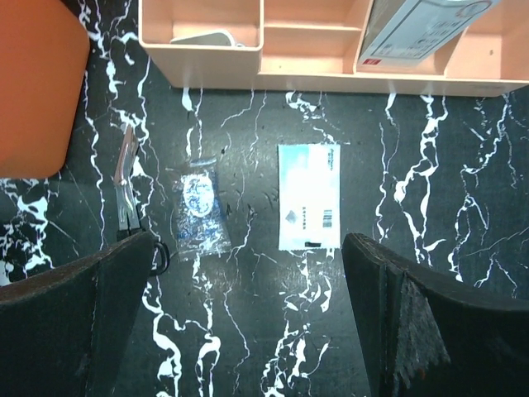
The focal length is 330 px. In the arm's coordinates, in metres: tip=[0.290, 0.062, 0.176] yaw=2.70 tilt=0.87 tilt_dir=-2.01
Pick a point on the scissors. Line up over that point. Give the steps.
Scissors: at (127, 211)
Going straight down, the gripper lands at: (251, 217)
Error right in the image ≈ -0.118 m
Error up in the image ≈ 0.005 m
Image right, in the arm's axes = (cos(yaw), sin(yaw)) = (cos(2.70), sin(2.70)) = (-0.904, 0.427)
Image up, in the arm's axes = (-sin(yaw), cos(yaw)) = (-0.427, -0.904)
Move = error right · image right + error up · image up = -0.118 · (-0.904, 0.427) + 0.005 · (-0.427, -0.904) = (0.105, -0.055) m
Target = tip + move = (0.290, 0.062) + (0.105, -0.055) = (0.395, 0.007) m
Length of the move = √(0.105² + (-0.055)²) = 0.119 m
Lined up before moving (within 0.02 m)? 0.119 ≥ 0.02, so no
